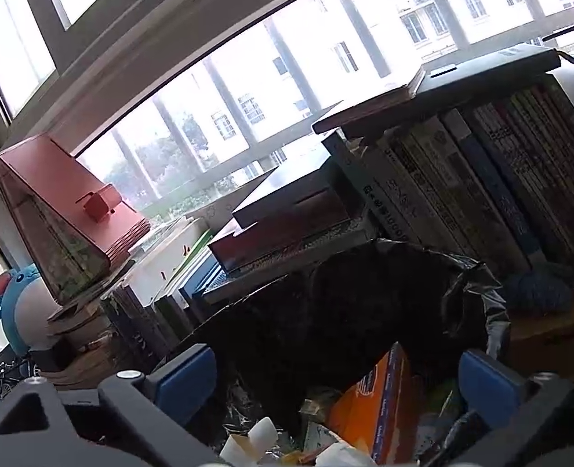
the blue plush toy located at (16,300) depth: 64.9 cm.
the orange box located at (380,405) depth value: 24.2 cm.
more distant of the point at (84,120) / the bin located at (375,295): The point at (84,120).
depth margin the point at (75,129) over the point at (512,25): 16.8 cm.
